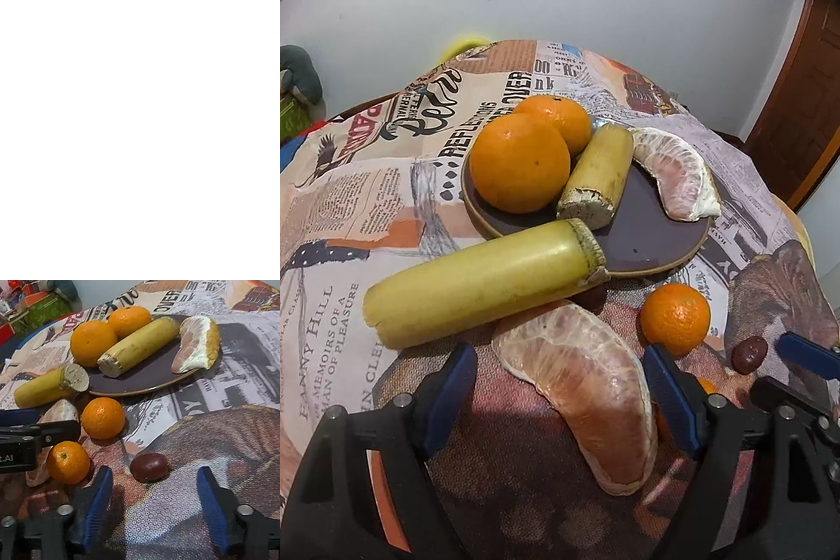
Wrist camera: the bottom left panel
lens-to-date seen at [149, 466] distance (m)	0.130
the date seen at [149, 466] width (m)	0.028
